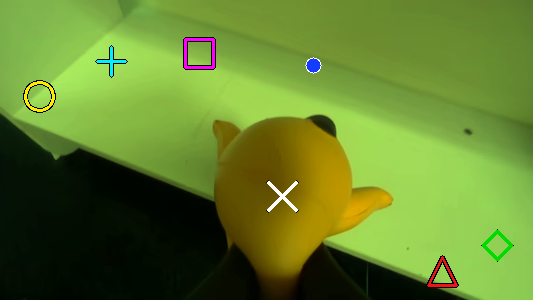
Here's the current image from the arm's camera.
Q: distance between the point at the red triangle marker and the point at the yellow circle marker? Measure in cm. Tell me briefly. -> Straight line: 38 cm.
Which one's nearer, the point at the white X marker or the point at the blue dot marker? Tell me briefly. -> Looks like the point at the white X marker.
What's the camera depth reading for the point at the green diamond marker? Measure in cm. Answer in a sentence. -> The camera is 21 cm from the point at the green diamond marker.
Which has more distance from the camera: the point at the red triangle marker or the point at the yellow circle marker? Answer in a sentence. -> The point at the yellow circle marker sits farther back.
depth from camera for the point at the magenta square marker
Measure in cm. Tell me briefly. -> It's about 30 cm away.
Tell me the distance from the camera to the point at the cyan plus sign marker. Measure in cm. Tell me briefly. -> I'd say 29 cm.
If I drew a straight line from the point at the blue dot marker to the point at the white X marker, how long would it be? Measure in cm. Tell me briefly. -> It comes to 26 cm.
